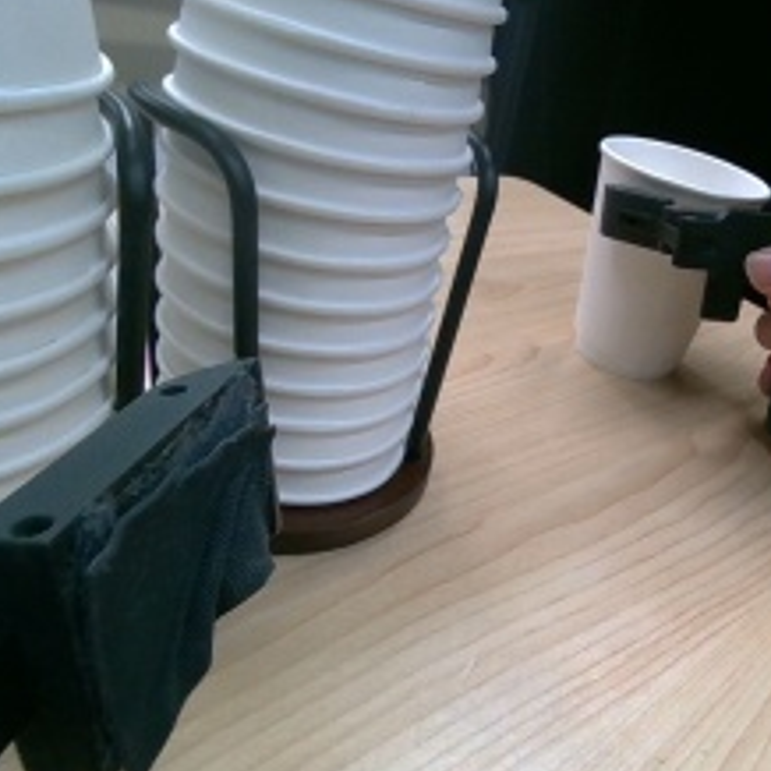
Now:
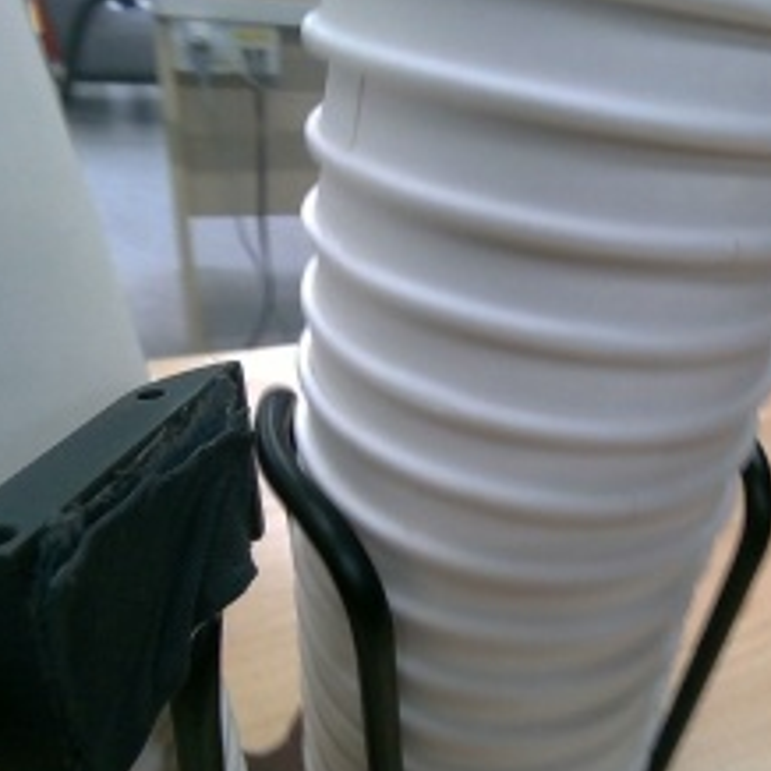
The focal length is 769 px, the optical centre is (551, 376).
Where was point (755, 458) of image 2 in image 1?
[486, 148]
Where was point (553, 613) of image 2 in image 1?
[365, 199]
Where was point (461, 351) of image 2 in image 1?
out of view
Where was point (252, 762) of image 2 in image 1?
hidden
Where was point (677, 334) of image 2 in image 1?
out of view
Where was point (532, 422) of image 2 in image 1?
[354, 45]
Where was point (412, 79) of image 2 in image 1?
out of view
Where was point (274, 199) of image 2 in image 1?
out of view
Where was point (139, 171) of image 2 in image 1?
out of view
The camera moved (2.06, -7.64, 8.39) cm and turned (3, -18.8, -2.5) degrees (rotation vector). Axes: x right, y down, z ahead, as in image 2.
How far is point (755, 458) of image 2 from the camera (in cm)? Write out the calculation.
Match in image 1: (486, 148)
Lens distortion: small
With the camera's turn undone = (486, 148) rotated by (-3, 18.8, 2.5) degrees = (751, 189)
Disparity in y = 189 − 458 = -269 px
Pixels from centre = 189 − 376 = -187 px
Depth = (focal length × move down − pixels from centre × move ahead) ÷ disparity = (769 × (-7.64) − (-187) × 8.39) ÷ (-269) = (-5875.16 − (-1568.93)) ÷ (-269) = -4306.23 ÷ (-269) = 16.0 cm
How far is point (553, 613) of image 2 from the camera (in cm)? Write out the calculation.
Match in image 1: (365, 199)
Lens distortion: small
With the camera's turn undone = (365, 199) rotated by (-3, 18.8, 2.5) degrees = (628, 242)
Disparity in y = 242 − 613 = -371 px
Pixels from centre = 242 − 376 = -134 px
Depth = (focal length × move down − pixels from centre × move ahead) ÷ disparity = (769 × (-7.64) − (-134) × 8.39) ÷ (-371) = (-5875.16 − (-1124.26)) ÷ (-371) = -4750.9 ÷ (-371) = 12.8 cm
